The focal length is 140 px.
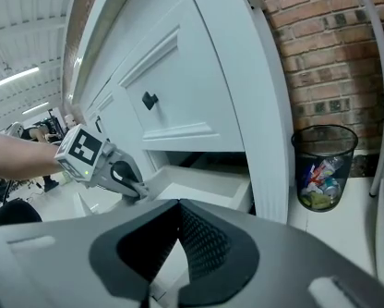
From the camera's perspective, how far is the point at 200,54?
0.475ft

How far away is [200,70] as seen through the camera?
0.16 metres

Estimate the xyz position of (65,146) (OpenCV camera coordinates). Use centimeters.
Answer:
(-21.2, -0.5, 18.4)

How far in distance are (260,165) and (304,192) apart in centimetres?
48.1

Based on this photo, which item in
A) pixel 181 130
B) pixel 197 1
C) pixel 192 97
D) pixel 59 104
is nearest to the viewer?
pixel 197 1

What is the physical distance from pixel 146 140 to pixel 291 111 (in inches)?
22.00

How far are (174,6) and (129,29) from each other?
0.384 feet

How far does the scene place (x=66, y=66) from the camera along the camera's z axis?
1.96m

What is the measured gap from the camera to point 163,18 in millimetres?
136

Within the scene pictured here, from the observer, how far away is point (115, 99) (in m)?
0.33

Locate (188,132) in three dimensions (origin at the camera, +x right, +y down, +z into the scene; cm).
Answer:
(-0.7, -3.6, 23.4)

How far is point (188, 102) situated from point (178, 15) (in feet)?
0.40

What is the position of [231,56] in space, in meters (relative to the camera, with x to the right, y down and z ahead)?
(0.045, -0.104, 0.126)

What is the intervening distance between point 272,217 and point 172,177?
0.872 ft

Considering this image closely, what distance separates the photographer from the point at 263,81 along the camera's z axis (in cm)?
12.5

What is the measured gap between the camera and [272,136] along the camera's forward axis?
152 mm

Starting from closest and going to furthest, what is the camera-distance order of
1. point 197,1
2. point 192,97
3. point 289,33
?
1. point 197,1
2. point 192,97
3. point 289,33

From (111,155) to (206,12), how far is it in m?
0.30

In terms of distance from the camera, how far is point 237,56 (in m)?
0.12

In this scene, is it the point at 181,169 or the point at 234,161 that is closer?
the point at 181,169

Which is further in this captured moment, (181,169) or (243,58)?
(181,169)

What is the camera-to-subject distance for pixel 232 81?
144 mm

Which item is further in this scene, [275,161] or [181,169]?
[181,169]
